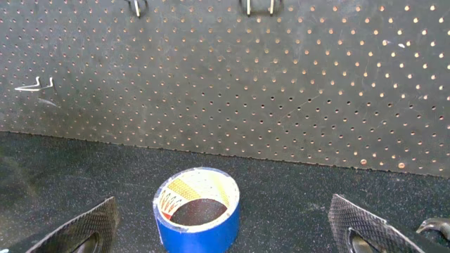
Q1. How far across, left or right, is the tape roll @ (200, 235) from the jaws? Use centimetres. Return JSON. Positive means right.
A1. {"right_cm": -2.6}

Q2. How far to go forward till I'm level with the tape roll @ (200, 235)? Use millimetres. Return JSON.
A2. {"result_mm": 51}

